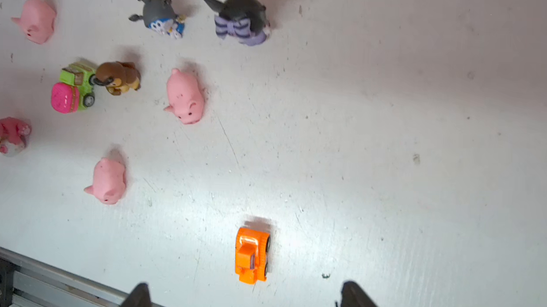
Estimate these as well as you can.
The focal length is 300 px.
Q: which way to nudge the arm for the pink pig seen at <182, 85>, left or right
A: Left.
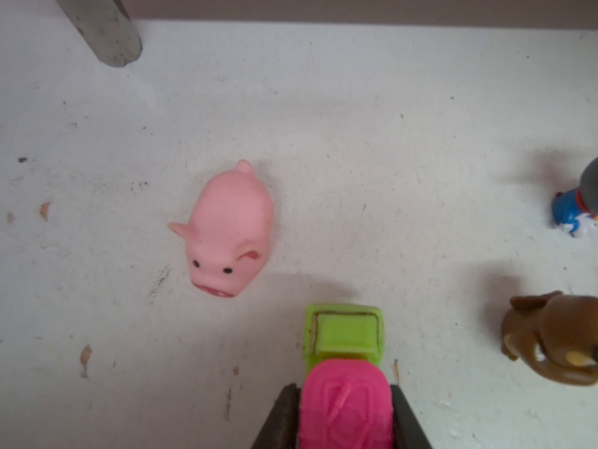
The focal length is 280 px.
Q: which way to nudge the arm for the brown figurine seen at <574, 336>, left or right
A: Right.
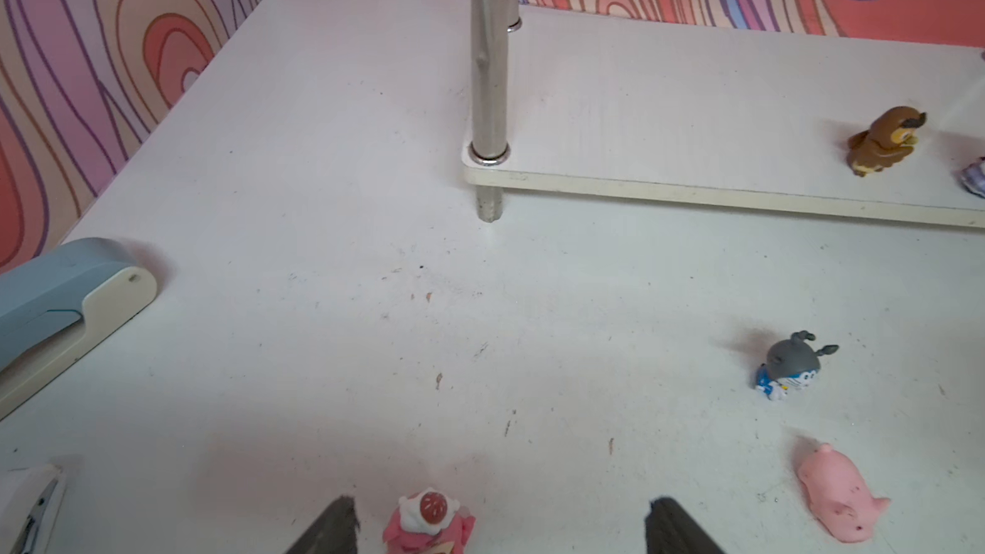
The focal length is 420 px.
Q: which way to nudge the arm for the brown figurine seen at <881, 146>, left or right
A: Right.
